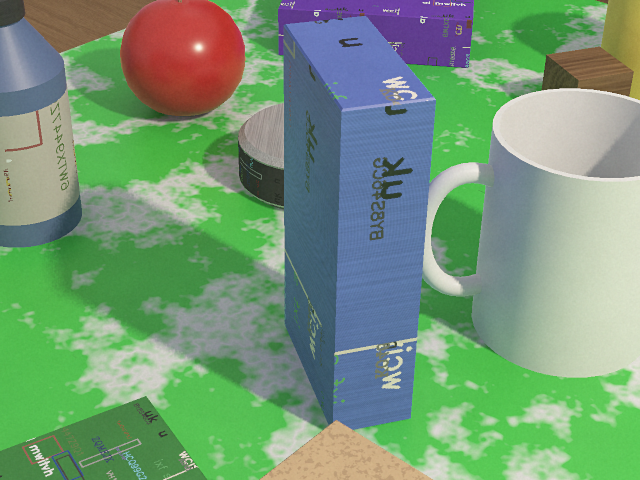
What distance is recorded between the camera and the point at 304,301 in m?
0.533

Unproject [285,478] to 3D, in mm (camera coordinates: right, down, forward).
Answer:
(-12, 85, 402)

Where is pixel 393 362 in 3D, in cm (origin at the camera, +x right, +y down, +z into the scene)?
(3.3, 5.5, 50.5)

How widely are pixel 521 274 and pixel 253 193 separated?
0.205 metres

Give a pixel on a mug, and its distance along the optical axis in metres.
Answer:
(555, 233), 0.513 metres

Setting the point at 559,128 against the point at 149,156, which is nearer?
the point at 559,128

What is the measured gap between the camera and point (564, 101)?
0.568 metres

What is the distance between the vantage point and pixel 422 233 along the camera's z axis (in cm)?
47.0

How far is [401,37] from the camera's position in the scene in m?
0.838

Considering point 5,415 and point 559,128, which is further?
point 559,128

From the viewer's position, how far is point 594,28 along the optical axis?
2.990ft

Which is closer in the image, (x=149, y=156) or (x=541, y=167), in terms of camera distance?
(x=541, y=167)

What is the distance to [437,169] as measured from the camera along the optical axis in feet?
2.365

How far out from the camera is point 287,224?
1.784ft

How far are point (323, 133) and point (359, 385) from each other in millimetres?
120

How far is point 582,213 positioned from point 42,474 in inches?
10.15

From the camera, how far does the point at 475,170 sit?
0.530 m

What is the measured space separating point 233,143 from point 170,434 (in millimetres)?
296
